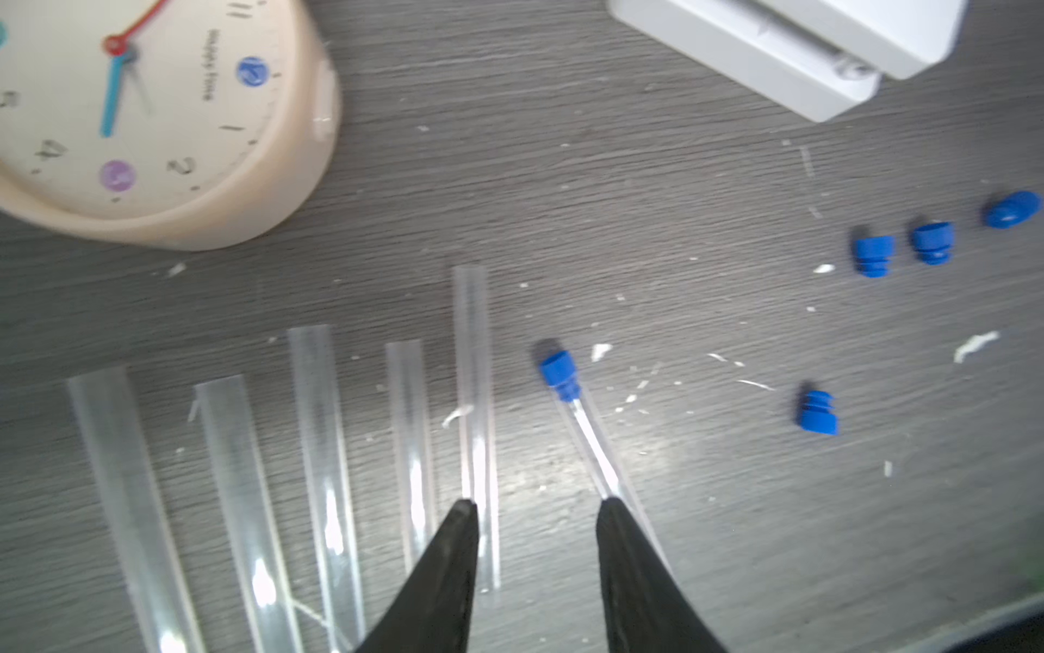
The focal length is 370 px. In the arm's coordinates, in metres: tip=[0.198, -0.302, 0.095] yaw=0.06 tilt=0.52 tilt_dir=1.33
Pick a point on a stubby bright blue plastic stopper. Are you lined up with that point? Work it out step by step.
Stubby bright blue plastic stopper: at (933, 236)
Spot straight below the gripper: (497, 433)
Offset right in the picture: about 0.247 m
Offset up in the picture: about 0.096 m
Picture right, in the arm's axes = (cos(yaw), sin(yaw)) = (cos(0.06), sin(0.06)) = (0.998, 0.060)
Picture up, in the arm's axes = (-sin(yaw), cos(yaw)) = (-0.060, 0.998)
Move = offset right * picture right + offset up * picture up = 0.247 * (0.998, 0.060) + 0.096 * (-0.060, 0.998) = (0.241, 0.111) m
New position = tip + move = (0.198, -0.302) + (0.241, 0.111) = (0.439, -0.191) m
Length of the move = sqrt(0.241^2 + 0.111^2) = 0.265 m
Lined up (within 0.02 m)? 0.265 >= 0.02, so no
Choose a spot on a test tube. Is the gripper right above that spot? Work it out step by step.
Test tube: at (99, 390)
Spot straight below the gripper: (497, 433)
Offset right in the picture: about -0.166 m
Offset up in the picture: about 0.024 m
Picture right, in the arm's axes = (cos(yaw), sin(yaw)) = (cos(0.06), sin(0.06)) = (0.998, 0.060)
Picture up, in the arm's axes = (-sin(yaw), cos(yaw)) = (-0.060, 0.998)
Move = offset right * picture right + offset up * picture up = -0.166 * (0.998, 0.060) + 0.024 * (-0.060, 0.998) = (-0.167, 0.014) m
New position = tip + move = (0.198, -0.302) + (-0.167, 0.014) = (0.031, -0.288) m
Length of the move = sqrt((-0.167)^2 + 0.014^2) = 0.168 m
Lined up (within 0.02 m)? 0.168 >= 0.02, so no
